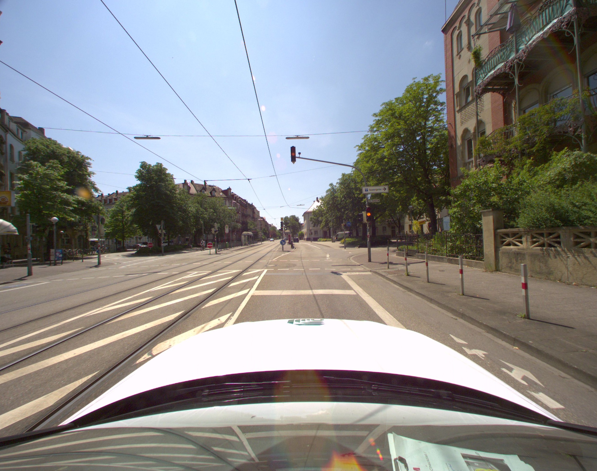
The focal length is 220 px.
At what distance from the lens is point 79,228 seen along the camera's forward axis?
134 ft

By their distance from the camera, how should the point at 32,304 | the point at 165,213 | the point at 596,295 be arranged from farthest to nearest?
the point at 165,213 → the point at 32,304 → the point at 596,295

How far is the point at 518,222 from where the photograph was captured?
6558 millimetres

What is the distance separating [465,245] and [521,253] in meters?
2.24

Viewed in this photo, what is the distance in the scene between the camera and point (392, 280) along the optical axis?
7478 mm

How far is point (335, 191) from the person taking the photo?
3437 cm

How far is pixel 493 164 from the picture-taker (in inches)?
295

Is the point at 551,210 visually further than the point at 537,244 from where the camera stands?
No

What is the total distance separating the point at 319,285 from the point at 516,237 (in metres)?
6.61

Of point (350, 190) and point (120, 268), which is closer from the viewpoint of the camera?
point (120, 268)

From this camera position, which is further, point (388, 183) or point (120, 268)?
point (388, 183)

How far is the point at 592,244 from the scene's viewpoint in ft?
19.2

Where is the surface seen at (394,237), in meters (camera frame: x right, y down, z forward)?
(25.39, 1.04, 61.81)

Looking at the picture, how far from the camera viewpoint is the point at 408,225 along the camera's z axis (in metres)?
57.3

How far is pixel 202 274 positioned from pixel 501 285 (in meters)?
10.3

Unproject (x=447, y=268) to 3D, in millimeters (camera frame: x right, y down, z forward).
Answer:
(5612, 1304, 8640)

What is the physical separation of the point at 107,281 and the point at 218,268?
452cm

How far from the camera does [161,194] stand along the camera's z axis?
1302 inches

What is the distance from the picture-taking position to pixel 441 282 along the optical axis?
6.44 metres

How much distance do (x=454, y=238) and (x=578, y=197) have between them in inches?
165

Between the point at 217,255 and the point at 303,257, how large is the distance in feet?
34.7

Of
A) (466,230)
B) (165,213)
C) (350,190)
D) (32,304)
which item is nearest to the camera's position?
(32,304)

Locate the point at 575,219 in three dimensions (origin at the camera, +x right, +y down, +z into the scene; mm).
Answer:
(6792, -359, 5561)
